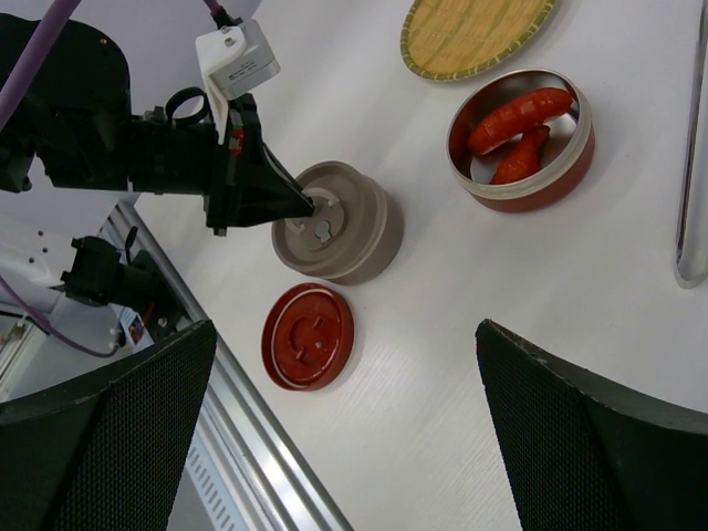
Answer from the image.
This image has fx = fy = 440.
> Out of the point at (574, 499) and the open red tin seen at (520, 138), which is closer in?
the point at (574, 499)
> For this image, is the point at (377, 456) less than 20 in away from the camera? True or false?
true
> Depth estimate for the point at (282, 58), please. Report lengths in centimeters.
69.0 cm
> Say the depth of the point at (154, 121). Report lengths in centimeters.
31.0 cm
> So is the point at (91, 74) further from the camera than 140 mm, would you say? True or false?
true
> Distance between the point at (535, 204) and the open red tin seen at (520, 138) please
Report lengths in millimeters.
63 mm
